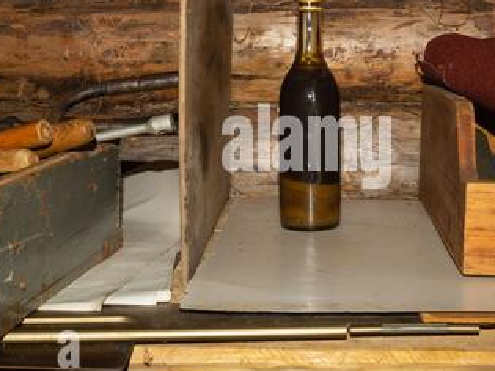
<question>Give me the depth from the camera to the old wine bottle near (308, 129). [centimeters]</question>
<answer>147 cm</answer>
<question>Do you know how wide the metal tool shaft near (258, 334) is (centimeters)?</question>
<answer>1 cm</answer>
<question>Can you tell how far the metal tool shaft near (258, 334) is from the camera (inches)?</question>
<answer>45 in</answer>
